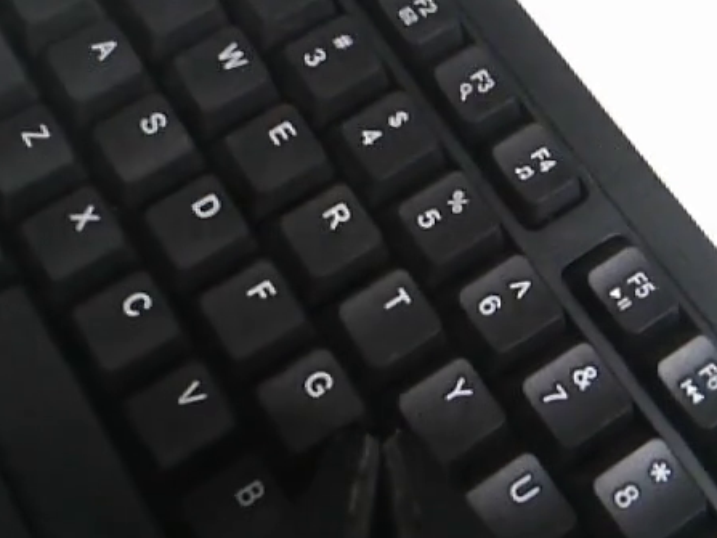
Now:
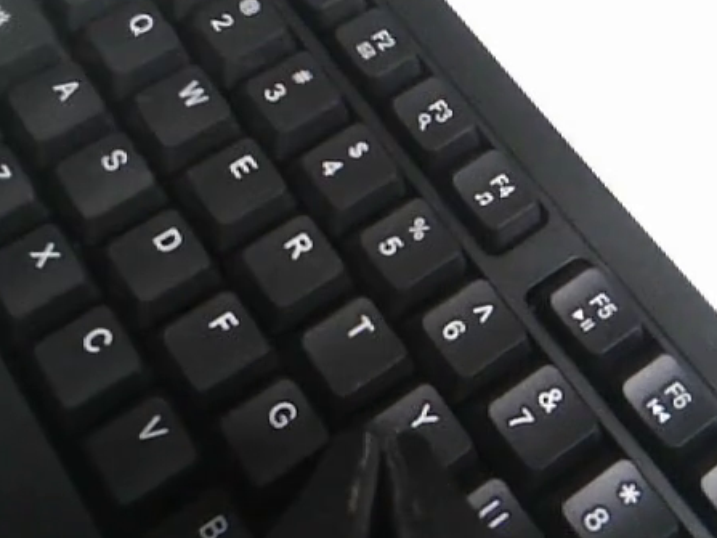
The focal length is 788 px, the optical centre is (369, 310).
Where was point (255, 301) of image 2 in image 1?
[293, 270]
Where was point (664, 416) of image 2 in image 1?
[698, 397]
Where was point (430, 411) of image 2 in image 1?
[465, 385]
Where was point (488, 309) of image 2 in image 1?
[525, 285]
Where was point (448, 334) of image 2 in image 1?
[484, 309]
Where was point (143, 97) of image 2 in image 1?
[182, 58]
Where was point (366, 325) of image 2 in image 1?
[402, 297]
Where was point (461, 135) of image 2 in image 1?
[502, 107]
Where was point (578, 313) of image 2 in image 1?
[615, 292]
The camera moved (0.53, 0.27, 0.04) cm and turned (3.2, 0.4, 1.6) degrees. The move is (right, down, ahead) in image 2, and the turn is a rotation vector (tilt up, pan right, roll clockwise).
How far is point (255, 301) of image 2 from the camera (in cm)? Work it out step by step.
In image 1: (293, 270)
Lens distortion: small
Without the rotation = (293, 270) rotated by (-3.2, -0.4, -1.6) degrees = (287, 316)
Shift in x = 287 - 255 = 32 px
Pixels from centre = 287 - 369 = -82 px
Depth = (focal length · move right - pixels from centre · move ahead) / shift = (788 · 0.53 - (-82) · 0.04) / 32 = (417.64 - (-3.28)) / 32 = 420.92 / 32 = 13.2 cm
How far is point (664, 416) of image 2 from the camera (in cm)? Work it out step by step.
In image 1: (698, 397)
Lens distortion: small
Without the rotation = (698, 397) rotated by (-3.2, -0.4, -1.6) degrees = (697, 432)
Shift in x = 697 - 664 = 33 px
Pixels from centre = 697 - 369 = 328 px
Depth = (focal length · move right - pixels from centre · move ahead) / shift = (788 · 0.53 - 328 · 0.04) / 33 = (417.64 - 13.12) / 33 = 404.52 / 33 = 12.3 cm
